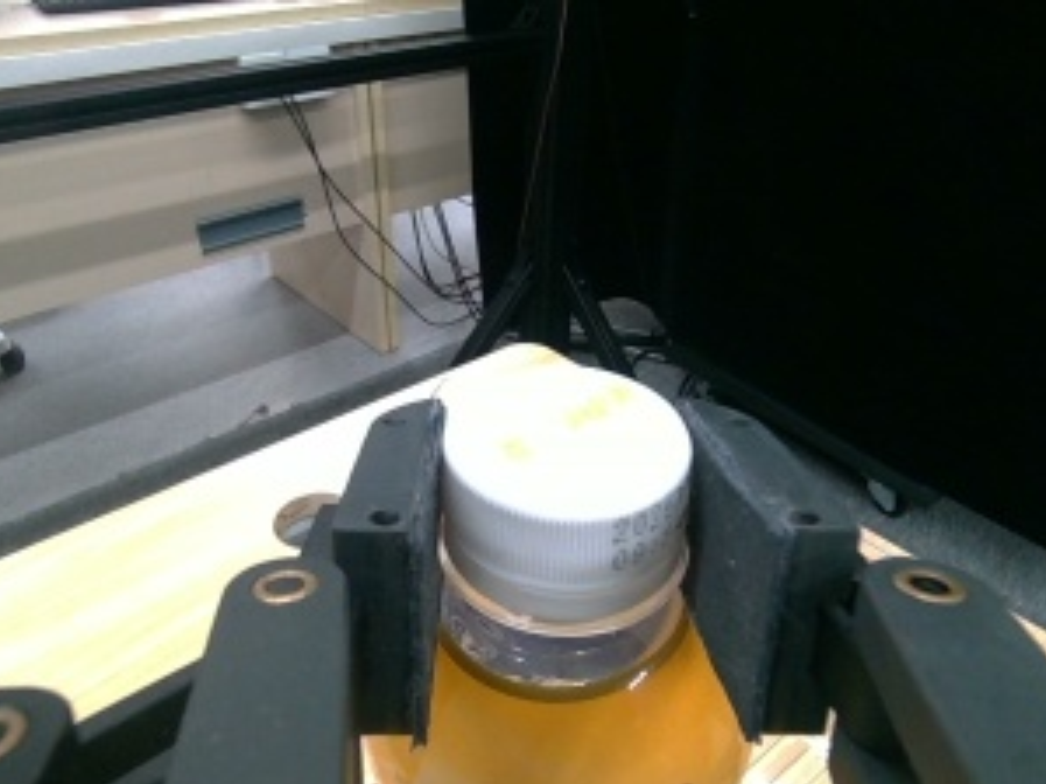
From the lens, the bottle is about 8.6 cm away.
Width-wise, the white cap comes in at 2.7 cm.
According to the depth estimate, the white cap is 9.1 cm from the camera.
